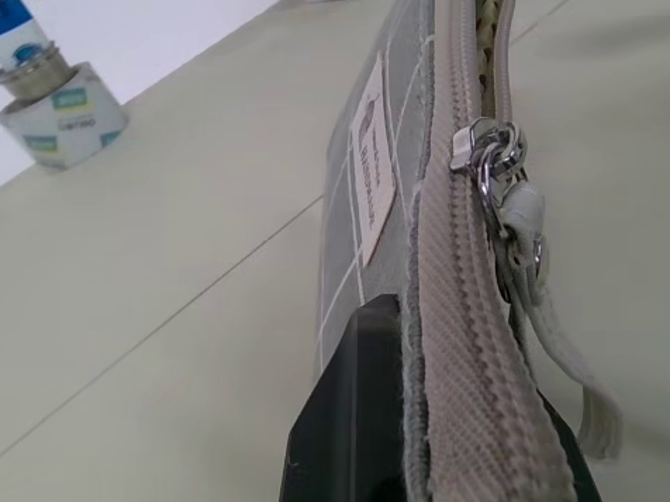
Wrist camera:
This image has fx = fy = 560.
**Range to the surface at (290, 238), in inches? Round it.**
11 in

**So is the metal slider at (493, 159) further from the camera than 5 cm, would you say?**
yes

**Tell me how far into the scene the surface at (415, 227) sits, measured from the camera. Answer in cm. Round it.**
8 cm

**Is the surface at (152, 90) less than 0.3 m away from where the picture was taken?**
no

